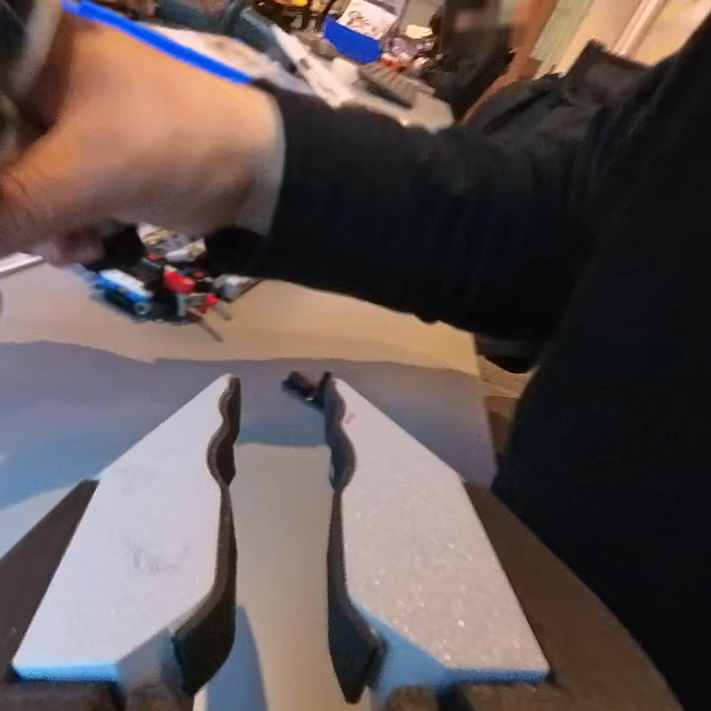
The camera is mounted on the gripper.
<question>which one closer to camera, the point at (365, 260) or the point at (28, 73)?</question>
<answer>the point at (28, 73)</answer>
<question>distance the point at (138, 292) and the point at (306, 501)
Roughly is fine.</question>
<answer>17cm</answer>
<question>Could you check which is nearer to the camera, the point at (358, 614) or the point at (306, 501)?</question>
<answer>the point at (358, 614)</answer>
